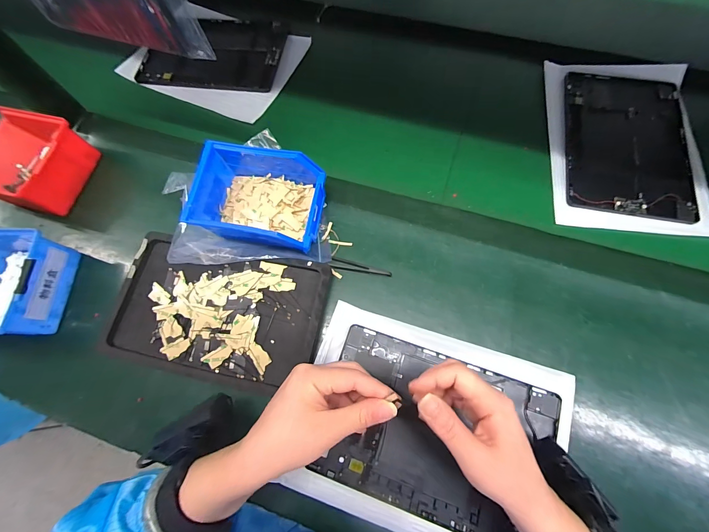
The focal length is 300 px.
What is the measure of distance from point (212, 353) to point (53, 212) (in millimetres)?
333

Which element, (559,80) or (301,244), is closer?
(301,244)

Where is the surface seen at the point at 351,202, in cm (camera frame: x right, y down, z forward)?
(-0.4, -8.5, 40.4)

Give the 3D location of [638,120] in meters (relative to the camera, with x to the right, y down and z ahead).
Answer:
(0.419, -0.215, 0.442)

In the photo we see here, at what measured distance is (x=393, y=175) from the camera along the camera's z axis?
1.405ft

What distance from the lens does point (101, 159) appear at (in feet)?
1.606

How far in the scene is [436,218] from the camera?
0.390m

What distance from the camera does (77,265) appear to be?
431 mm

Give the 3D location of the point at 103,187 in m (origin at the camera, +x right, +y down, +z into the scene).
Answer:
(-0.400, -0.125, 0.477)

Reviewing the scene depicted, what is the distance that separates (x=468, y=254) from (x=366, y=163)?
196 mm

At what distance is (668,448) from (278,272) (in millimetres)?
456

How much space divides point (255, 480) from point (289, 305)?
18.2 centimetres

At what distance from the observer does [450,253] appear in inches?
14.78

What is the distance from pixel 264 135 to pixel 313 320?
27.7 centimetres

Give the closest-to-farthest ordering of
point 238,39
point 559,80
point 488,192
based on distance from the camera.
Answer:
point 488,192, point 559,80, point 238,39

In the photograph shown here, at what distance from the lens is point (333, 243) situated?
0.389 metres

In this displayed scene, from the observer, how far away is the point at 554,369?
33.0cm

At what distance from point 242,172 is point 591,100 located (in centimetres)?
53.8

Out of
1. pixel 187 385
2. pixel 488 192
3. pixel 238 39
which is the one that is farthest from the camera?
pixel 238 39

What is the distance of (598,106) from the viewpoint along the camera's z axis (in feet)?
1.501

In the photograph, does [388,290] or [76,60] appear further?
[76,60]

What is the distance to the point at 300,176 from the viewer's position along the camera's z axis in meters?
0.400

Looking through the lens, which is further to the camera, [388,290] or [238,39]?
[238,39]
